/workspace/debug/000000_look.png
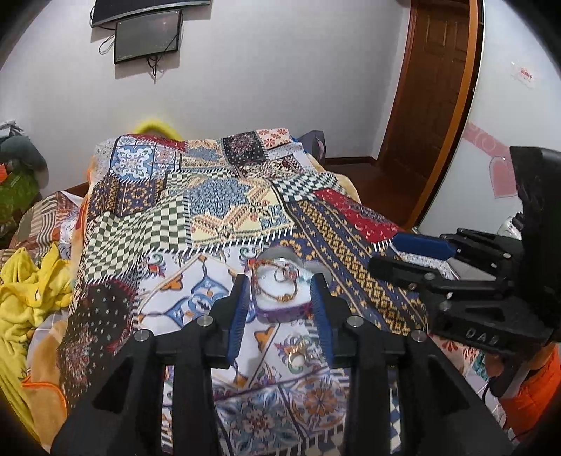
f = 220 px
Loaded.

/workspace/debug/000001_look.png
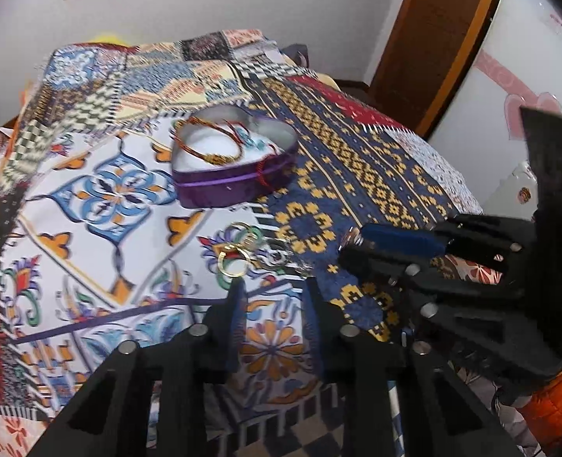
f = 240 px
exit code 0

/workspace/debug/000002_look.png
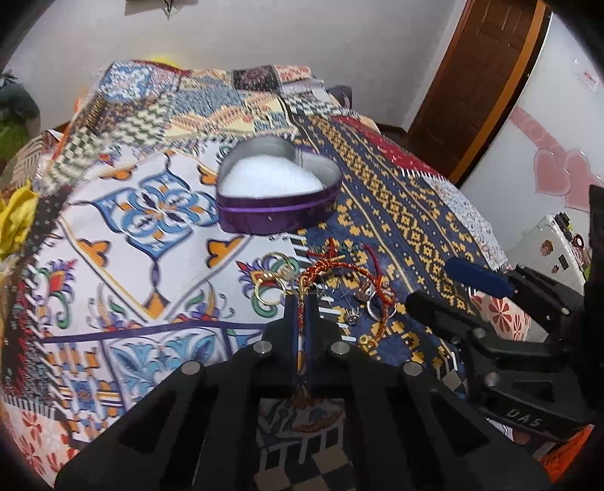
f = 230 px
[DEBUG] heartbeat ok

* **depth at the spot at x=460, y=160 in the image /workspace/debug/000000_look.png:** 81.6 centimeters.
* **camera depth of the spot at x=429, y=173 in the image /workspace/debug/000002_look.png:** 28.5 centimeters.
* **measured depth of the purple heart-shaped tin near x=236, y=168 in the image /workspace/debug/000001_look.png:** 14.7 centimeters.
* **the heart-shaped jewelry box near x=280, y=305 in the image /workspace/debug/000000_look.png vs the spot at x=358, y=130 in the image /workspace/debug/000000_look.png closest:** The heart-shaped jewelry box near x=280, y=305 in the image /workspace/debug/000000_look.png.
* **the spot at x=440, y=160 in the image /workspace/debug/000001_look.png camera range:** 27.1 centimeters.
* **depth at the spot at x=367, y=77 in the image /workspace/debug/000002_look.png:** 137.4 centimeters.
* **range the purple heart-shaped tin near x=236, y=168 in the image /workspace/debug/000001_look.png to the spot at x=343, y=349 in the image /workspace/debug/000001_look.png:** 12.0 centimeters.
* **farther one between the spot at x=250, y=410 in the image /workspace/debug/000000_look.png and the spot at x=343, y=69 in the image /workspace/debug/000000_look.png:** The spot at x=343, y=69 in the image /workspace/debug/000000_look.png.
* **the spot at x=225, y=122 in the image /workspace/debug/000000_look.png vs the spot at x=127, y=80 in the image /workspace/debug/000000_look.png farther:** The spot at x=225, y=122 in the image /workspace/debug/000000_look.png.
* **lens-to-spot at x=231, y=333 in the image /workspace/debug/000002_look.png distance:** 10.6 centimeters.
